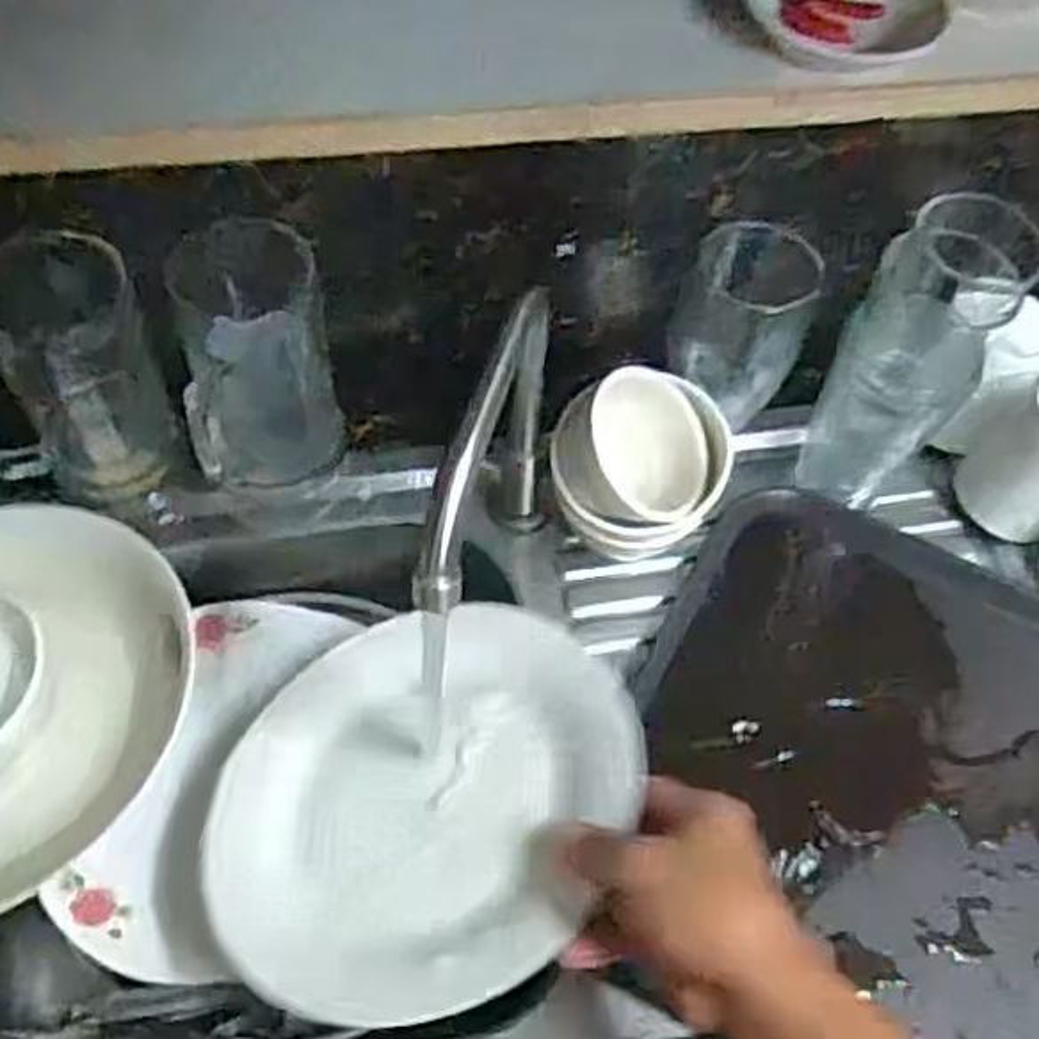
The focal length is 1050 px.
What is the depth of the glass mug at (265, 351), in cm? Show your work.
Endpoints: (231, 216), (279, 487)
Actual span ≈ 17.1 cm
Span in pixels = √((279 - 231)² + (487 - 216)²) = 275 px
Depth = focal length · actual span / span in pixels = 1050 · 17.1 / 275 = 65.3 cm
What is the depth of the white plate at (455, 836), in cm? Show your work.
Endpoints: (206, 817), (638, 817)
Actual span ≈ 23.8 cm
Span in pixels = 638 - 206 = 432 px
Depth = focal length · actual span / span in pixels = 1050 · 23.8 / 432 = 57.8 cm
